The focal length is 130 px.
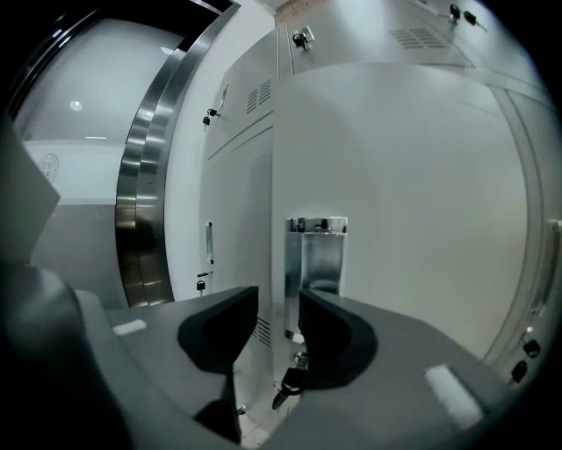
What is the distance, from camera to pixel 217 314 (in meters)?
0.051

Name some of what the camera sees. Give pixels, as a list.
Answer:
- handle plate (315, 256)

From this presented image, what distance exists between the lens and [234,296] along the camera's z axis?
7.4 cm
